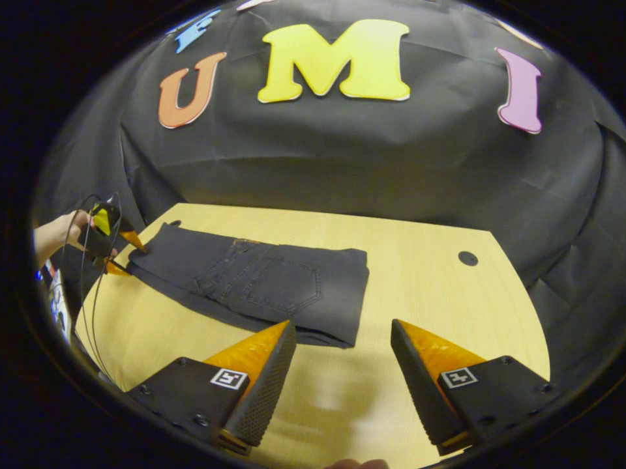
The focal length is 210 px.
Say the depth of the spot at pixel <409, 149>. 41.5 cm.
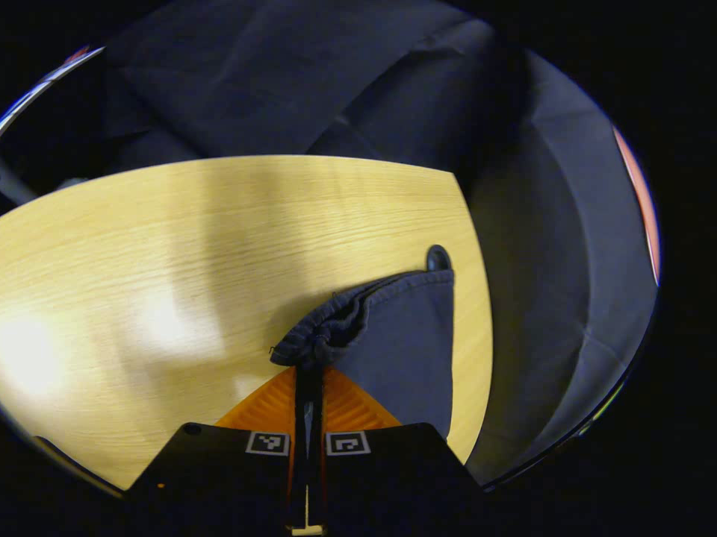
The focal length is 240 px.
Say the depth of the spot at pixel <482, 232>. 33.7 cm.
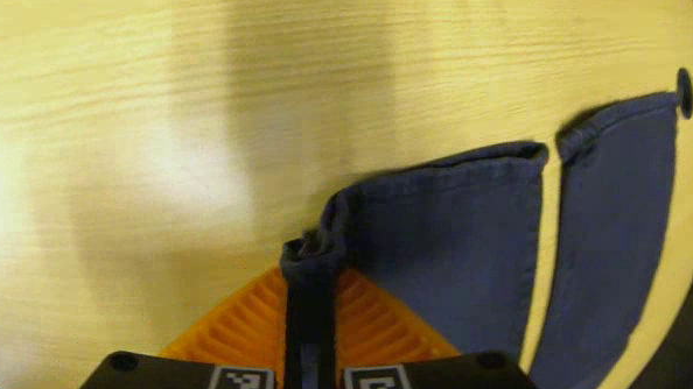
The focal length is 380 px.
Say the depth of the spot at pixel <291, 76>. 13.6 cm.
